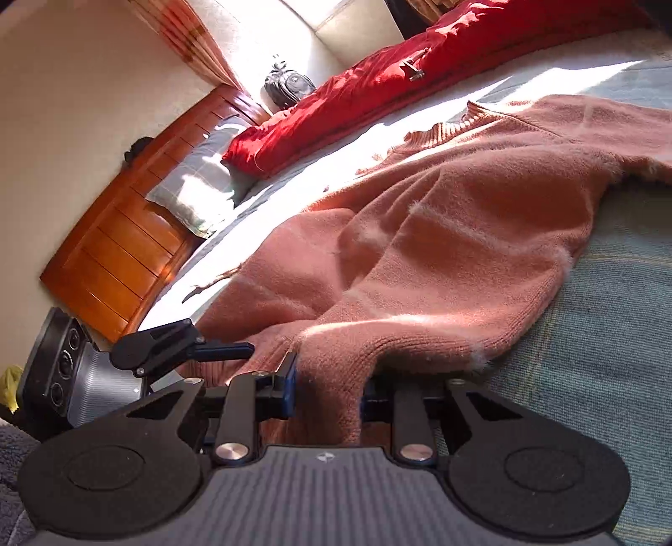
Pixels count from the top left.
Of the spot at column 378, row 290 and the spot at column 422, row 96, the camera is closer to the spot at column 378, row 290.
From the lens, the spot at column 552, row 290 is about 14.5 cm away.
With the spot at column 311, row 191 set to zero depth, the spot at column 94, row 279 sits at 46.7 cm.
